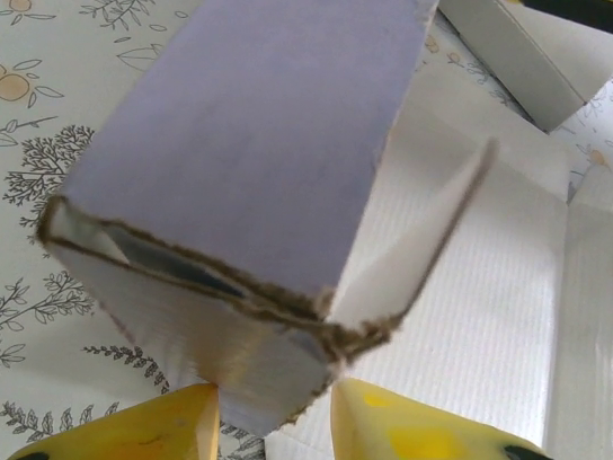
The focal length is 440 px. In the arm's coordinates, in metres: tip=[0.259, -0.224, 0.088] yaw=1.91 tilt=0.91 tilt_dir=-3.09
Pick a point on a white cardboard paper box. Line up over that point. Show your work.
White cardboard paper box: at (552, 61)
Going straight down, the gripper lands at: (275, 402)
Offset right in the image ~ 0.188 m
Offset up in the image ~ 0.190 m
Image right, in the arm's axes = (cos(yaw), sin(yaw)) = (cos(1.91), sin(1.91)) = (-0.333, 0.943)
Image up, in the arm's axes = (-sin(yaw), cos(yaw)) = (-0.943, -0.333)
Move = offset right * image right + offset up * image up = 0.188 * (-0.333, 0.943) + 0.190 * (-0.943, -0.333) = (-0.242, 0.114) m
New position = tip + move = (0.259, -0.224) + (-0.242, 0.114) = (0.017, -0.110) m
Length of the move = sqrt((-0.242)**2 + 0.114**2) = 0.268 m
Lined up to begin with (within 0.02 m)? 0.268 >= 0.02, so no
